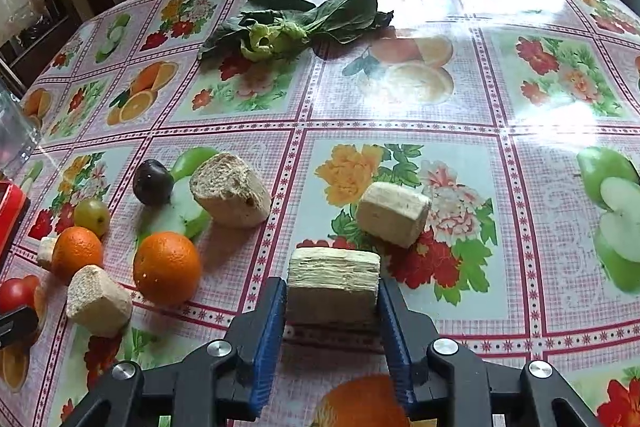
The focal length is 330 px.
**So how far away from us is the green fruit at column 92, row 213 in this picture in cm? Tell me briefly.**
The camera is 16.2 centimetres from the green fruit at column 92, row 213.

**How far is the beige cut chunk at column 227, row 187 from me, looking through this camera in cm? Tell me briefly.**
Depth: 14.4 centimetres.

**Find the true width of the beige cut chunk at column 227, row 187. In cm, please. Tell me briefly.**
2.9 centimetres or so.

